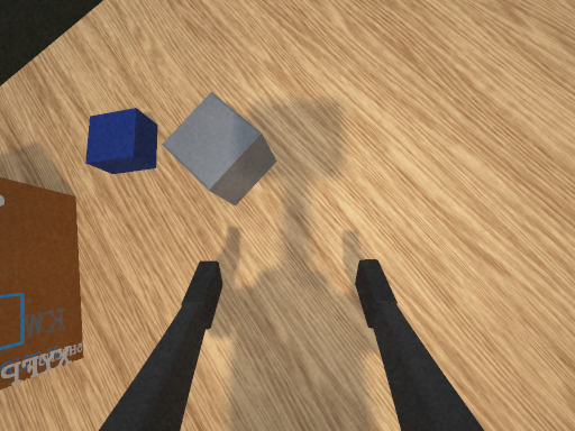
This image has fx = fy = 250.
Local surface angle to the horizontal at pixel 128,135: 1 deg
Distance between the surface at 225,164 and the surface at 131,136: 0.093 m
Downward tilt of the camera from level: 76 deg
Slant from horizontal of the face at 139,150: 89 deg
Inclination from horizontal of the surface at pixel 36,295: 90 deg
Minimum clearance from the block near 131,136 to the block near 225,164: 0.037 m
